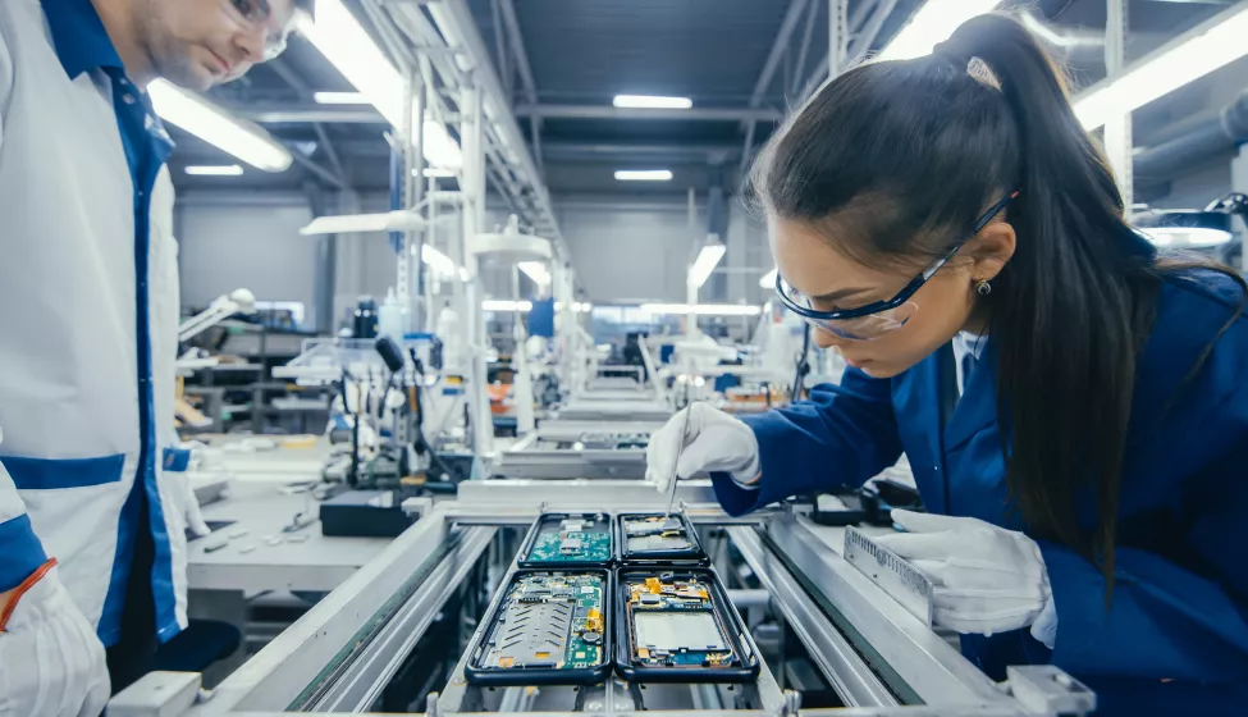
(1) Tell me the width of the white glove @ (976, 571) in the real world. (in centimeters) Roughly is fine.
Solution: About 8 cm.
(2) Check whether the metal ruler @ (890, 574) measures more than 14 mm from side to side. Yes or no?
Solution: Yes.
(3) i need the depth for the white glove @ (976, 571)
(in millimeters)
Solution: About 502 mm.
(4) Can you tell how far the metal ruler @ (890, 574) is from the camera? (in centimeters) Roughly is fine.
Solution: About 54 cm.
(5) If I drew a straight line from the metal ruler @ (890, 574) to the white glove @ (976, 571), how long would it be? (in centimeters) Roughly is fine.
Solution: About 6 cm.
